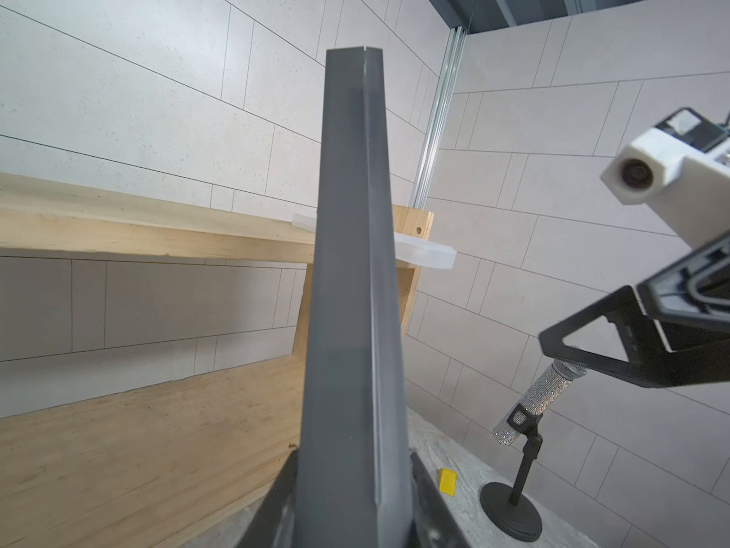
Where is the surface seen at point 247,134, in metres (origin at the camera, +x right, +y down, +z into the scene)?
(-0.201, -0.220, 0.524)

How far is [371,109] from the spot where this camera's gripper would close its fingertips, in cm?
14.5

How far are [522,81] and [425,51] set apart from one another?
0.781 feet

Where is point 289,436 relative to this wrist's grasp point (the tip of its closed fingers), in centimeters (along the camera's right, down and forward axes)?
(-8.4, 11.9, 24.8)

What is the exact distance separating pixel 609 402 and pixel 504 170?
1.718ft

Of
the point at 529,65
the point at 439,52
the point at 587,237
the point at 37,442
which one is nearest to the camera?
the point at 37,442

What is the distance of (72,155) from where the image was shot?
0.378 meters

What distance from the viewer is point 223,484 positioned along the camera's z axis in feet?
0.873

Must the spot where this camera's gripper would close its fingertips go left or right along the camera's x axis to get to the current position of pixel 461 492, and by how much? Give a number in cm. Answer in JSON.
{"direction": "right", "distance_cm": 19.5}

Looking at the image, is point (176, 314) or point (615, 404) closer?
point (176, 314)

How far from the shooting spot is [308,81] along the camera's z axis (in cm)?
57.6

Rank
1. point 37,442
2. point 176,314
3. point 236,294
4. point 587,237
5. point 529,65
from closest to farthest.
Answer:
point 37,442, point 176,314, point 236,294, point 587,237, point 529,65

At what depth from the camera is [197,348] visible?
0.564m

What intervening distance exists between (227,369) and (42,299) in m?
0.252

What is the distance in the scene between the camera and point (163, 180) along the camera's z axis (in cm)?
45.4

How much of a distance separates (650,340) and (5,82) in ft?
2.110

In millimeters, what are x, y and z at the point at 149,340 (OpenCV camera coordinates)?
(-362, 105, 500)

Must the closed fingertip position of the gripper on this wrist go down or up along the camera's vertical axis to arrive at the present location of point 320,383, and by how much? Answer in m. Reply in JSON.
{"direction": "up", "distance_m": 0.024}

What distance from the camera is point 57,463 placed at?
0.801 ft

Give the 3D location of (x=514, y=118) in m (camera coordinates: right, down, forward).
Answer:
(0.355, -0.344, 0.759)

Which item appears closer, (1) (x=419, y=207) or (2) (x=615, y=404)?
(2) (x=615, y=404)

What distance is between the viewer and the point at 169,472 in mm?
264

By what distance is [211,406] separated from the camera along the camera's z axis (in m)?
0.354

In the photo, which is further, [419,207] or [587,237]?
[419,207]

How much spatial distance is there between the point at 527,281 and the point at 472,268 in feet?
0.431

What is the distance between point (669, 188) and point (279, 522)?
0.904ft

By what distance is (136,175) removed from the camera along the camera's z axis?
1.410ft
